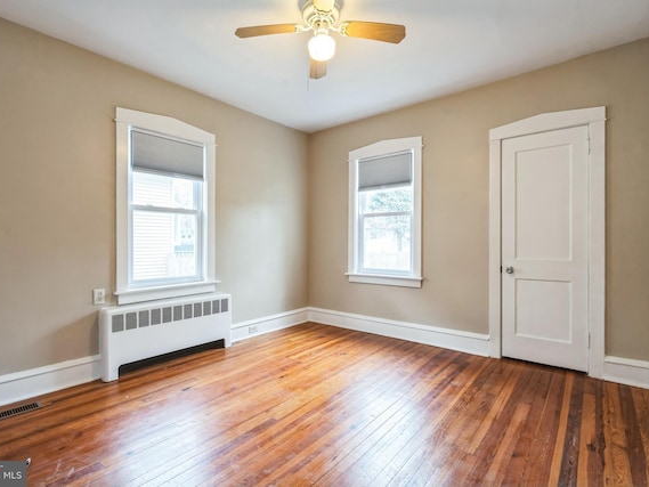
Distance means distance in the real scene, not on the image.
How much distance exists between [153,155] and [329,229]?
245 centimetres

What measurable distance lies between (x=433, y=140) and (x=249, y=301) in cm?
293

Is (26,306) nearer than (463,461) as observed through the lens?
No

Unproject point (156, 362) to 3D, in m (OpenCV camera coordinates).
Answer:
(-1.64, 1.16, 3.14)

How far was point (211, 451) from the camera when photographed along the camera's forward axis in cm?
185

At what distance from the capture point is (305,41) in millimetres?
2656

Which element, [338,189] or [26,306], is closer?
[26,306]

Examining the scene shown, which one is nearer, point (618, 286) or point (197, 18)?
point (197, 18)

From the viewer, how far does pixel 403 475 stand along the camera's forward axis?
1694 mm

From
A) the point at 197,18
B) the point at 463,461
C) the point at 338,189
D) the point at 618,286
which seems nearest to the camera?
the point at 463,461

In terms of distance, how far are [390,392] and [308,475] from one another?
1.12m

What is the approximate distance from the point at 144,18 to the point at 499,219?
3.53 metres

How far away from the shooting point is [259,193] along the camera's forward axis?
4.23m

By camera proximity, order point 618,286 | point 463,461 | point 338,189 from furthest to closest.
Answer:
point 338,189
point 618,286
point 463,461

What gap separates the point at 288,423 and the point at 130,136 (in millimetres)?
2847

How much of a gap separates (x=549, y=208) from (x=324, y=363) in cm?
257

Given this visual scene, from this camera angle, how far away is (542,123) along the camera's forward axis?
3124 mm

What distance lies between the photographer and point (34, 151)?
2455 millimetres

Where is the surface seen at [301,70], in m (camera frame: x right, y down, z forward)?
(-0.22, -1.63, 3.07)

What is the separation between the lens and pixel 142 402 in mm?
2391

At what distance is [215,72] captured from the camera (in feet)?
10.2

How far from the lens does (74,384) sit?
8.61 feet

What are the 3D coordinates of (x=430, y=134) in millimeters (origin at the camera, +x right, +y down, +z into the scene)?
(1209, -1255, 3805)
